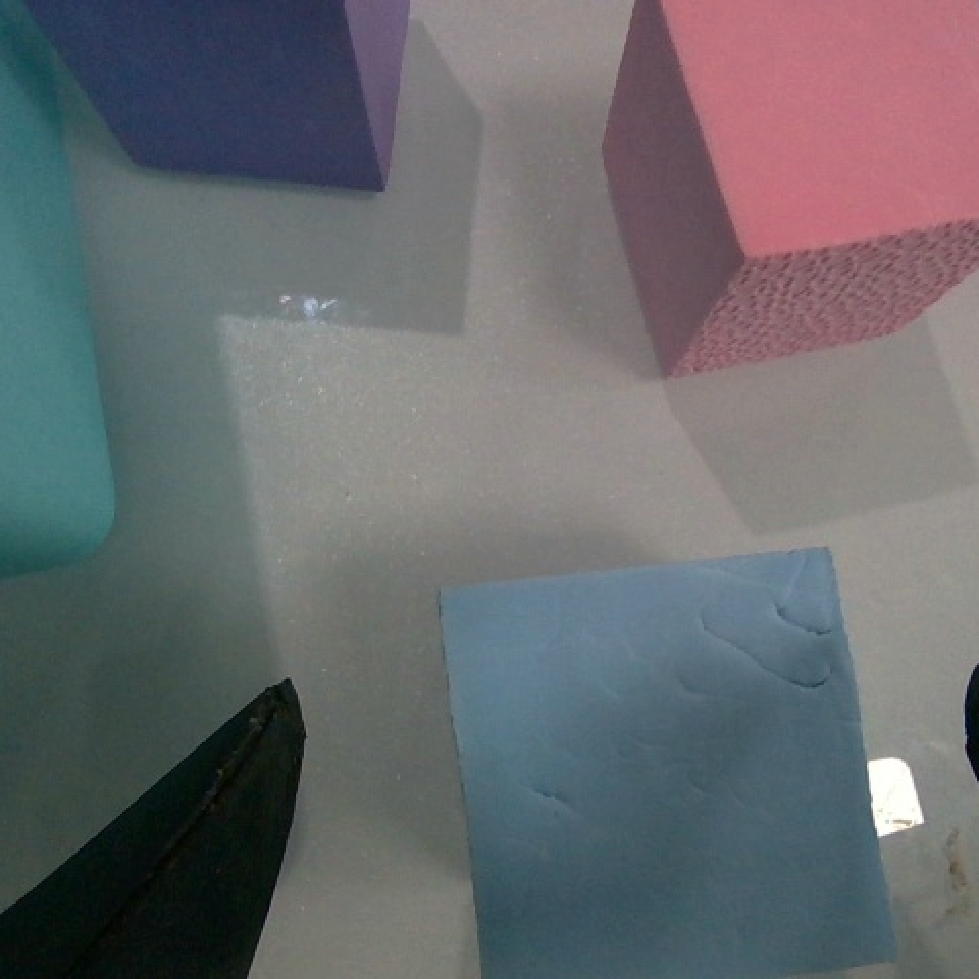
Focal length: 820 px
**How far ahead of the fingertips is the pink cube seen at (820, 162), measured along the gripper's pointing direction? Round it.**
About 7 cm

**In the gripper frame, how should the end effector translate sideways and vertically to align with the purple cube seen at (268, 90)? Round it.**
6 cm left; 6 cm up

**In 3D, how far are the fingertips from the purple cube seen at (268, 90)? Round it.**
About 13 cm

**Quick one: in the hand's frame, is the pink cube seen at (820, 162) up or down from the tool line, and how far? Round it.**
5 cm up

